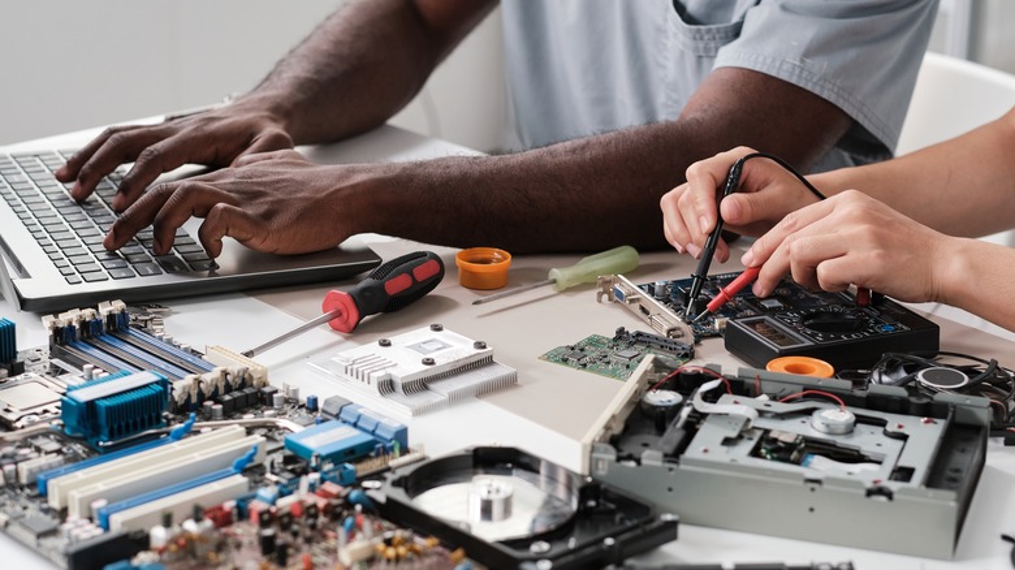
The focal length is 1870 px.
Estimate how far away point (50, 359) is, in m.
1.294
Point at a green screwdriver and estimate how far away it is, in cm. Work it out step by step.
Location: (578, 272)
Opposite edges: (473, 303), (636, 254)
Apparent span = sqrt((636 - 473)^2 + (303 - 254)^2) = 170 px
Physical span: about 13.7 cm
Distance from the camera = focal length * physical span / apparent span = 1870 * 13.7 / 170 = 150.7 cm
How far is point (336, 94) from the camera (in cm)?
188.0
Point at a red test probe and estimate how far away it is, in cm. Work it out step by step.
Location: (729, 292)
Opposite edges: (691, 323), (760, 266)
Apparent span = sqrt((760 - 691)^2 + (323 - 266)^2) = 89 px
Physical span: about 6.6 cm
Distance from the camera = focal length * physical span / apparent span = 1870 * 6.6 / 89 = 138.7 cm
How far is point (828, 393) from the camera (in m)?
1.190
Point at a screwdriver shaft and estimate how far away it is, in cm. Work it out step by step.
Location: (293, 333)
Opposite edges: (245, 355), (341, 310)
Apparent span = sqrt((341 - 245)^2 + (355 - 310)^2) = 106 px
Physical span: about 7.8 cm
Distance from the camera = focal length * physical span / apparent span = 1870 * 7.8 / 106 = 137.6 cm
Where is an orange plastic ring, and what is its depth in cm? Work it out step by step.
Location: (800, 366)
Opposite edges: (765, 365), (834, 370)
Apparent span = sqrt((834 - 765)^2 + (370 - 365)^2) = 69 px
Physical span: about 4.7 cm
Distance from the camera = focal length * physical span / apparent span = 1870 * 4.7 / 69 = 127.4 cm
